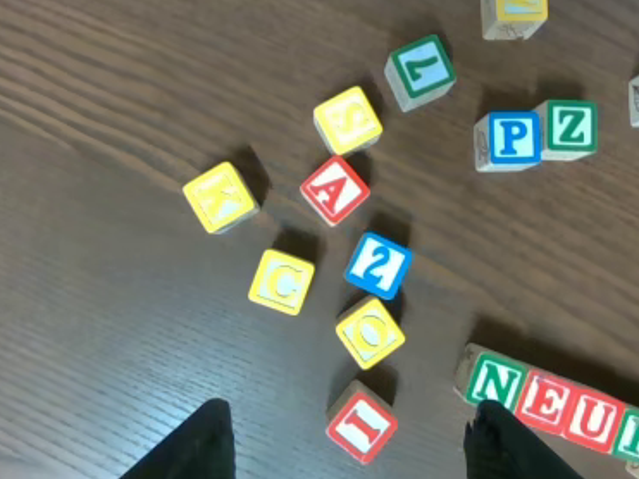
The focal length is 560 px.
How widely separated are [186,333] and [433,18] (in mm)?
246

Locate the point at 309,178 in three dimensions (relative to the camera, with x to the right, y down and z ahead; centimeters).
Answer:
(-0.5, -3.4, 31.3)

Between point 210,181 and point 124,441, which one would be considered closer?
point 210,181

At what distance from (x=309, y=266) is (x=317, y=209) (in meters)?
0.03

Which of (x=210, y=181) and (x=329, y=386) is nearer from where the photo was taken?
(x=210, y=181)

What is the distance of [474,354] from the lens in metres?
0.32

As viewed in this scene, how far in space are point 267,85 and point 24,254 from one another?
0.582 feet

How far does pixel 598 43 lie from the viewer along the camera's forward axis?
345 millimetres

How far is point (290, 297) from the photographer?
31.1 cm

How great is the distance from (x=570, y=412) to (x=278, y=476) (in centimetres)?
17.6

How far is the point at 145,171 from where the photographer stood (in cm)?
34.3

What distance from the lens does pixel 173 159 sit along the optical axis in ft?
1.12

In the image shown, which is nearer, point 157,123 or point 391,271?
point 391,271

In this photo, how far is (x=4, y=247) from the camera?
342mm

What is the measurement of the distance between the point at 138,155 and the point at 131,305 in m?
0.09

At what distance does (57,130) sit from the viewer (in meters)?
0.34

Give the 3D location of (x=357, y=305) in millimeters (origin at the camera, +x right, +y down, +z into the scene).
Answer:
(22, 37, 317)

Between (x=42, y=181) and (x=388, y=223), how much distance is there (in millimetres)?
210

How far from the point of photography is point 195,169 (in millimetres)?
343

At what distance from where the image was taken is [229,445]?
0.09 meters

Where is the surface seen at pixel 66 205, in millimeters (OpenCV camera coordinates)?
(-151, -20, 342)
